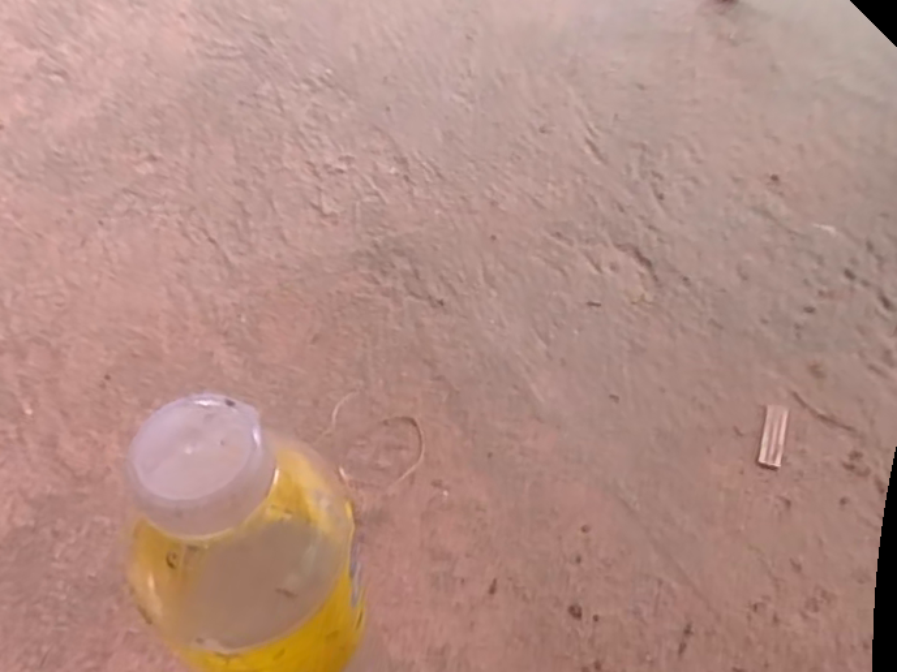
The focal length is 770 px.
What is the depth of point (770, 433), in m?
0.414
